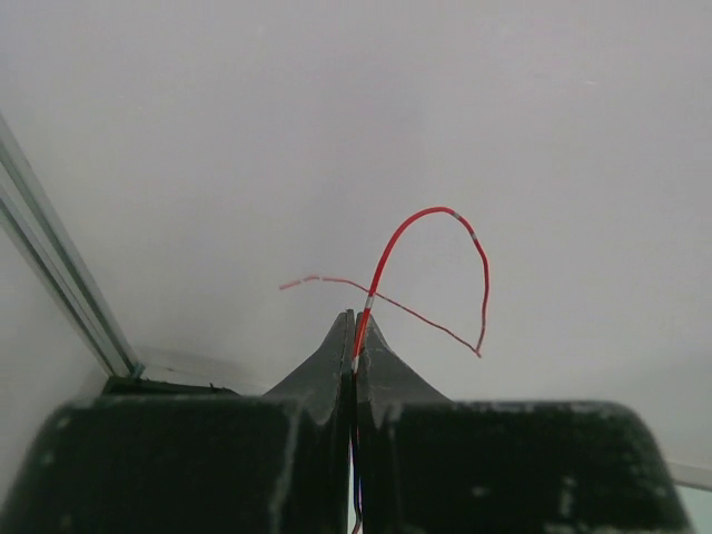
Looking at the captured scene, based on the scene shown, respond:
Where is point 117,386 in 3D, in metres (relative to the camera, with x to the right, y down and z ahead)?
(-0.276, 0.132, 0.491)

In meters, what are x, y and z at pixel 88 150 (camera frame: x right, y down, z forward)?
(-0.211, -0.093, 0.334)

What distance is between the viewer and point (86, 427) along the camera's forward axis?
3.3 centimetres

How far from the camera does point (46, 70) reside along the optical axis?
28.9 cm

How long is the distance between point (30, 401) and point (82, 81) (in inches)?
13.79

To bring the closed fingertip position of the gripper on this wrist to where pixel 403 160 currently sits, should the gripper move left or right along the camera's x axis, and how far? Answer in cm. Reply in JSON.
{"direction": "right", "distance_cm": 3.2}

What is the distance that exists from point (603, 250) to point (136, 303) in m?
0.469

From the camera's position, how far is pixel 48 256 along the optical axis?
41.4 cm

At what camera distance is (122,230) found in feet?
1.311

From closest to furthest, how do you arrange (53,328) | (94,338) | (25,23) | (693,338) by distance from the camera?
(25,23) < (693,338) < (53,328) < (94,338)

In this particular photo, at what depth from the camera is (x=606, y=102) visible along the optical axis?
0.812 feet

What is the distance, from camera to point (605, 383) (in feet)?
1.496

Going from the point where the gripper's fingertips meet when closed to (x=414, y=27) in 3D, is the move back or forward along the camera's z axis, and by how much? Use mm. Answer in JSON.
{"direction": "forward", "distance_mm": 85}

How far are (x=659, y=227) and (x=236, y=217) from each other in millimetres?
320

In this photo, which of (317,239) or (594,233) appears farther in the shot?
(317,239)

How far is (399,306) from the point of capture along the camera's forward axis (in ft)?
1.359

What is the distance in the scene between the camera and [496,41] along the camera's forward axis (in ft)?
0.766

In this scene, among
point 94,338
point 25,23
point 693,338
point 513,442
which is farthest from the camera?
point 94,338

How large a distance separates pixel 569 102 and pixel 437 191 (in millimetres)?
99

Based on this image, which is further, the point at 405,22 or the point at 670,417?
the point at 670,417

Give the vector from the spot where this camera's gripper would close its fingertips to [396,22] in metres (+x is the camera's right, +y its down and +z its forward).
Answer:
(0.022, -0.152, 0.085)

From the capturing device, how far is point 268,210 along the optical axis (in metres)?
0.351

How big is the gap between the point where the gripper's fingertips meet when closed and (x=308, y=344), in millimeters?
355

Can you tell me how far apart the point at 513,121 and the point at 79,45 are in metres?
0.276

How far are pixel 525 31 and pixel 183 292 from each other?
15.24 inches

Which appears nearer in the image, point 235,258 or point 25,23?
point 25,23

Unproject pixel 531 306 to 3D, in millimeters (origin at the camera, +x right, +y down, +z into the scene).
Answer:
(153, 32, 386)
